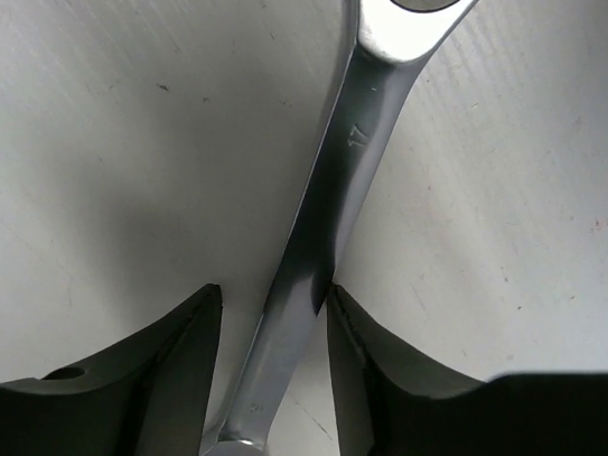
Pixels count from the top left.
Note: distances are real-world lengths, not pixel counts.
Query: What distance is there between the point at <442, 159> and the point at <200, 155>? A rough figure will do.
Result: about 7 centimetres
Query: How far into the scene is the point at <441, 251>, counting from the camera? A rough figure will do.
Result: about 14 centimetres
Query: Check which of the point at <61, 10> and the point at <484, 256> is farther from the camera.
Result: the point at <484, 256>
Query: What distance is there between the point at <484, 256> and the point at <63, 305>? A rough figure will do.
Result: about 14 centimetres
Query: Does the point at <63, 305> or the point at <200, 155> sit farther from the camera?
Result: the point at <63, 305>
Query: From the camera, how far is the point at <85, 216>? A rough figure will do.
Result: about 13 centimetres
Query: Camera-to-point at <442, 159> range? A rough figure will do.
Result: about 12 centimetres
